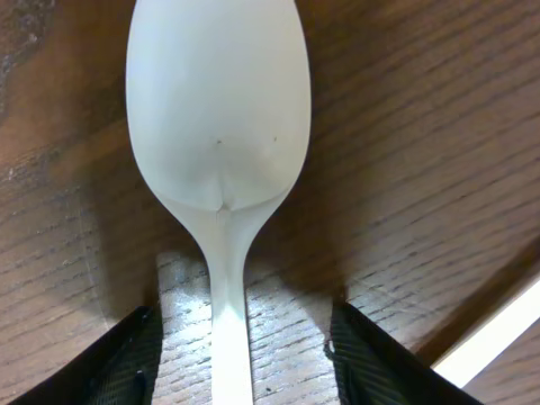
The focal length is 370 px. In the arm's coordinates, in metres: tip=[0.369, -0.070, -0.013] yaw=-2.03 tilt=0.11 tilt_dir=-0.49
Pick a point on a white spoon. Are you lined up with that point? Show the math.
White spoon: at (218, 78)
Going straight down, the gripper lands at: (238, 332)
Error right in the image ≈ -0.004 m
Error up in the image ≈ 0.063 m
Image right, in the arm's axes = (cos(yaw), sin(yaw)) = (cos(-2.03), sin(-2.03)) = (-0.443, -0.896)
Image up, in the arm's axes = (-sin(yaw), cos(yaw)) = (0.896, -0.443)
Move = error right × image right + error up × image up = -0.004 × (-0.443, -0.896) + 0.063 × (0.896, -0.443) = (0.058, -0.024) m
Target = tip + move = (0.369, -0.070) + (0.058, -0.024) = (0.427, -0.094) m
Length of the move = √(0.058² + (-0.024)²) = 0.063 m
Lined up (within 0.02 m)? 0.063 ≥ 0.02, so no
